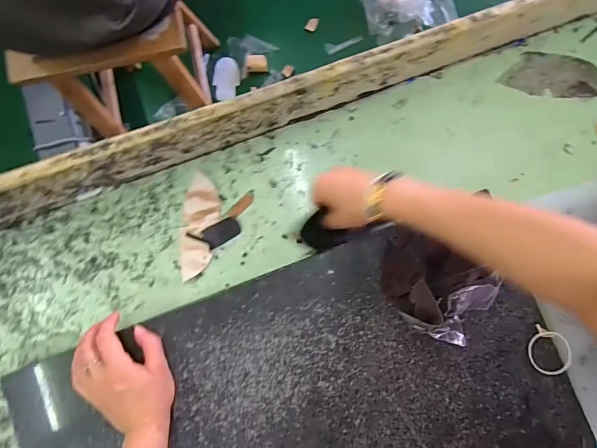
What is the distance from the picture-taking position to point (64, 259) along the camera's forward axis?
526 mm

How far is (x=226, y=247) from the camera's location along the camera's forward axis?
504 millimetres

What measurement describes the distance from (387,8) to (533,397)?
1.301 metres

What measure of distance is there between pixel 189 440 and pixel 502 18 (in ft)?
2.026

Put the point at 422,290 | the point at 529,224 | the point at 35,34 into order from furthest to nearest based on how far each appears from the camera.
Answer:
the point at 35,34, the point at 422,290, the point at 529,224

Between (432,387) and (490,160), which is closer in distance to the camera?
(432,387)

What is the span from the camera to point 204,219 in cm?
50.8

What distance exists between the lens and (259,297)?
465 millimetres

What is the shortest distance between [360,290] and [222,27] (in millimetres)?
1259

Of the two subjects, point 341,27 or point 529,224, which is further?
point 341,27

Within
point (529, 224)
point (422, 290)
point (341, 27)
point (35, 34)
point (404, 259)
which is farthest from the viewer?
point (341, 27)

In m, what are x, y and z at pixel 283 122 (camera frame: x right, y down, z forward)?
(-0.019, -0.135, 0.505)

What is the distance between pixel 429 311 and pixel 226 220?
281 mm

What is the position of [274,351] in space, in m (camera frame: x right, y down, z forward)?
(-0.027, 0.154, 0.458)

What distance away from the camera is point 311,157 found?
506 mm

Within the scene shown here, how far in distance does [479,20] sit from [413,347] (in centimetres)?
39.0

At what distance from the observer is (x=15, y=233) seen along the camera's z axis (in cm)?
53.6

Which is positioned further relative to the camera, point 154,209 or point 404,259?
point 154,209

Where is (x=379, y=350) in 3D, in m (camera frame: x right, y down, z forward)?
(0.098, 0.153, 0.446)

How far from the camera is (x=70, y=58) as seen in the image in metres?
0.808

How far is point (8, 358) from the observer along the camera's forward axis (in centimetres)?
51.7

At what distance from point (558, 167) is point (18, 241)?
724 mm

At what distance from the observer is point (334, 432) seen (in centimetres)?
44.2
